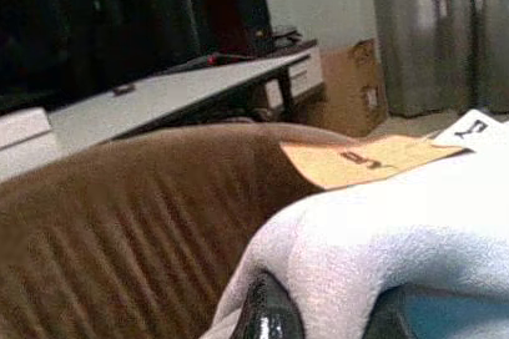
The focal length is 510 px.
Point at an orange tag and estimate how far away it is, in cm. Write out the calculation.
Position in the image: (329, 166)
Edge pixels: (295, 166), (443, 157)
Size in the image = sqrt((443 - 295)^2 + (166 - 157)^2) = 148 px
Real size ≈ 4.7 cm
Distance from the camera = focal length * real size / size in the image = 510 * 4.7 / 148 = 16.2 cm
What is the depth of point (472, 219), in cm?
10.5
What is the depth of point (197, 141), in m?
0.797
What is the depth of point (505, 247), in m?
0.106
